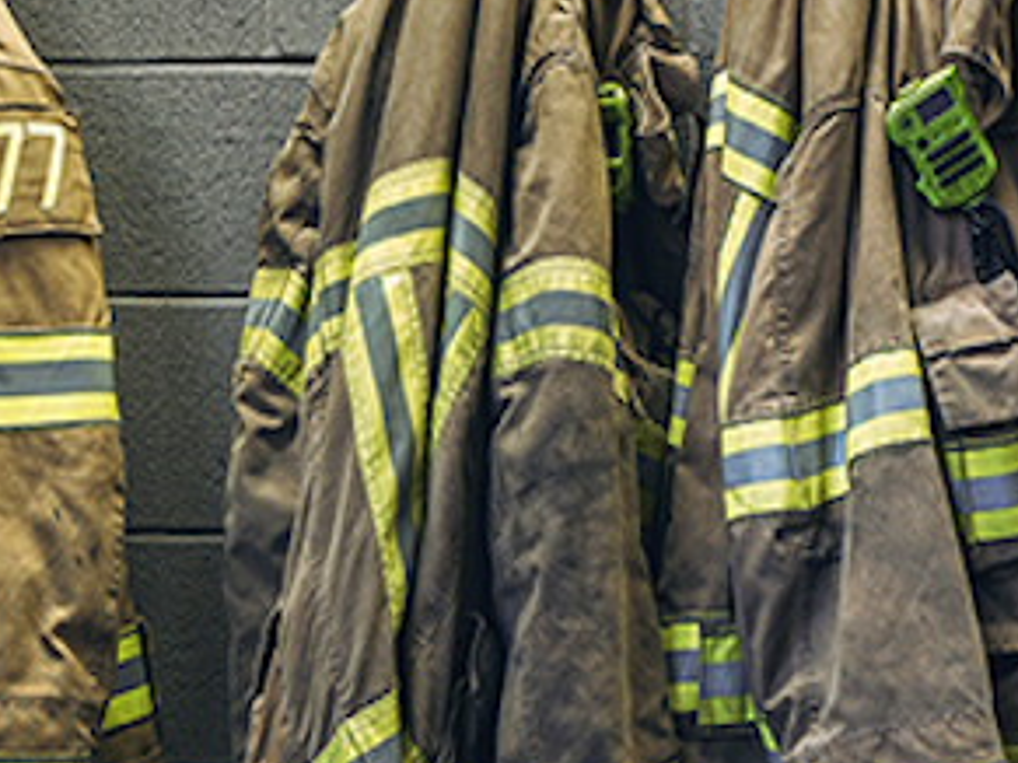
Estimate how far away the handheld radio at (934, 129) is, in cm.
118.7
